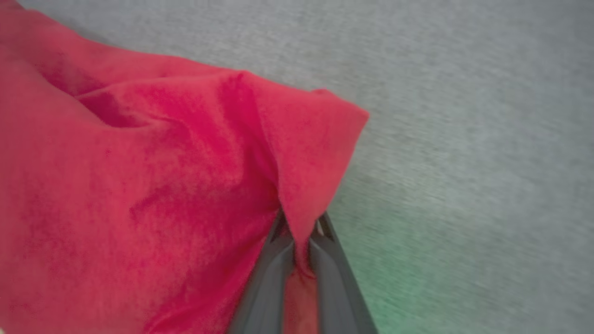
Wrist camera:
From this vantage point, how far off is pixel column 161, row 144?
11.1 centimeters
Estimate how far pixel column 204, row 198 lies from pixel column 494, row 150 in the physical scene.
14.1 centimeters
Does the camera see pixel column 338, row 247 at a greater distance than pixel column 494, row 150?
No
Estimate the real-world distance between pixel column 413, row 101 and pixel column 209, row 202.
11.2 centimeters
Estimate the camera's range to pixel column 209, row 202.
11.0 centimeters
Compute the depth of pixel column 204, row 198 in camera coordinates.
11.0 centimeters
